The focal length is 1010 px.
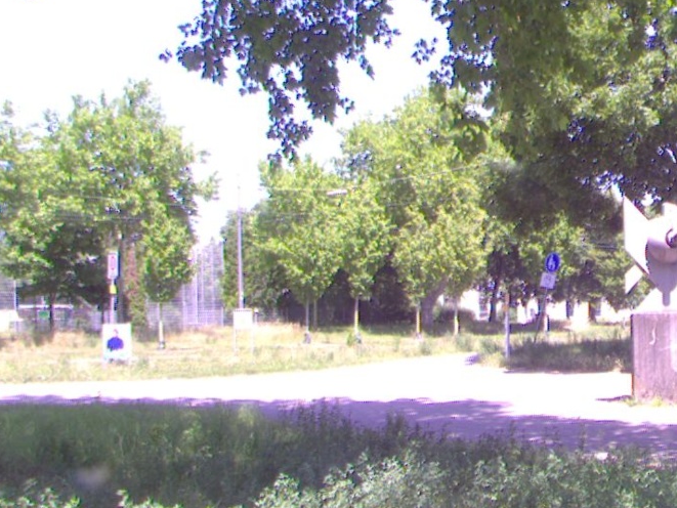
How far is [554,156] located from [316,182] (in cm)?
4165

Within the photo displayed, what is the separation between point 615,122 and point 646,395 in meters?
7.61

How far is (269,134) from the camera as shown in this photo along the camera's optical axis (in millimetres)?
14318

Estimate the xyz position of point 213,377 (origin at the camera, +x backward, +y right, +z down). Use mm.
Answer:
(-26470, -2956, 2965)

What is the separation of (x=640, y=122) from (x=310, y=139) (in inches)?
383

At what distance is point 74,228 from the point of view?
67.0 meters

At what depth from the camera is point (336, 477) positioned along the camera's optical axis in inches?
277

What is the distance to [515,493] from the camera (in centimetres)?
630

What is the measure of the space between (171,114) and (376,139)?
13262mm

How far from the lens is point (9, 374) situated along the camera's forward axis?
2612 centimetres

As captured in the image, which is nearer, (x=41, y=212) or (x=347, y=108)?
(x=347, y=108)

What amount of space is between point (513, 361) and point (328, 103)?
13566 mm

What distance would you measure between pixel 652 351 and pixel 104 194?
4770cm

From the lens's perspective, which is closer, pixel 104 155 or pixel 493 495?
pixel 493 495

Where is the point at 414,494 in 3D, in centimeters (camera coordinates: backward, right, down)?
(-699, 52, 160)

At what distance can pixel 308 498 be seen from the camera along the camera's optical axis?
6655 millimetres

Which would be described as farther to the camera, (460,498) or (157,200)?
(157,200)

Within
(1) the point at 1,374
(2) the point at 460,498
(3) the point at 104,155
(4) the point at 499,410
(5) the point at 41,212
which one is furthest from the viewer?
(3) the point at 104,155

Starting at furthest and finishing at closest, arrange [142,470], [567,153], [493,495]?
[567,153] → [142,470] → [493,495]

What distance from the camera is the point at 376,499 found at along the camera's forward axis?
7.07 meters

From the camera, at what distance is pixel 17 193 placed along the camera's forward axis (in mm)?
56056

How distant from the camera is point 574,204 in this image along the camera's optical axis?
2373 centimetres

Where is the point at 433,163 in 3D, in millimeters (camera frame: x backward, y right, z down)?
(-64122, 6023, -5465)
